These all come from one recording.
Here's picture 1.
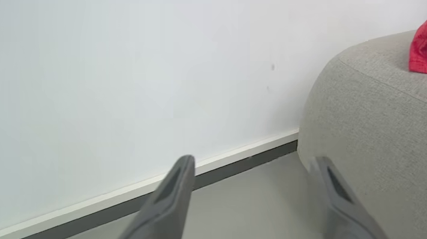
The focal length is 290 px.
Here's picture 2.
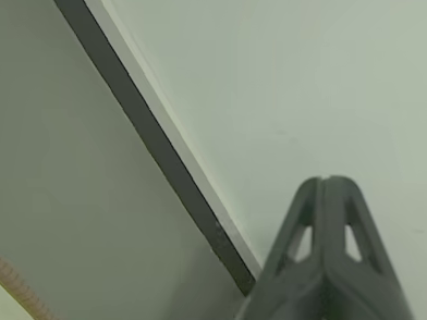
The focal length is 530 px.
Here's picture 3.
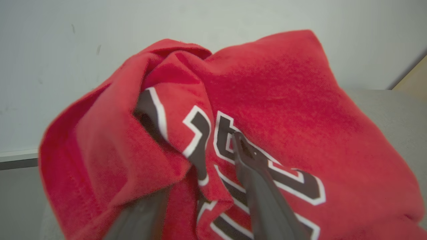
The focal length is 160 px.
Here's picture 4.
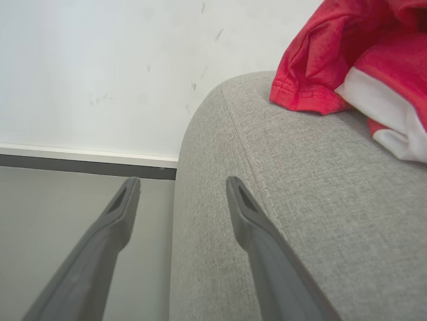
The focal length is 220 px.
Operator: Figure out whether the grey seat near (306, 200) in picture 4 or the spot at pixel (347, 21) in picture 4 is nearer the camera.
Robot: The grey seat near (306, 200) in picture 4.
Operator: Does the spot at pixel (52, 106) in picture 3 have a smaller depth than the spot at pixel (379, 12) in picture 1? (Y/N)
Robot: Y.
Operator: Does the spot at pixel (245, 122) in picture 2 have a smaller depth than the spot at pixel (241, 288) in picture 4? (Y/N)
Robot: N.
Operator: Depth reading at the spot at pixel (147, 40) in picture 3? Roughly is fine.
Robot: ~12 inches.
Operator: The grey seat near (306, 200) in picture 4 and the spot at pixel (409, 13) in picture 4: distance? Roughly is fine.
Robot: ~5 inches.
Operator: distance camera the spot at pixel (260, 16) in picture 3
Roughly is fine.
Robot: ~13 inches.
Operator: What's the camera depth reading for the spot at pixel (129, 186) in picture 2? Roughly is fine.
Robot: ~31 inches.
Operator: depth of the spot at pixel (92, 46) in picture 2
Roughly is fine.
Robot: ~29 inches.
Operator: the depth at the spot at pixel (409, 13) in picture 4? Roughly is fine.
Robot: ~5 inches.
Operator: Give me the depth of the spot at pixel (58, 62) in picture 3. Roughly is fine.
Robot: ~12 inches.
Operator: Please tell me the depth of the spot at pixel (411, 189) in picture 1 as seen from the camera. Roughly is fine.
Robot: ~14 inches.
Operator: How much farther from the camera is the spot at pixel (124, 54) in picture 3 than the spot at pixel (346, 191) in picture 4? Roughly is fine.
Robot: 8 inches.
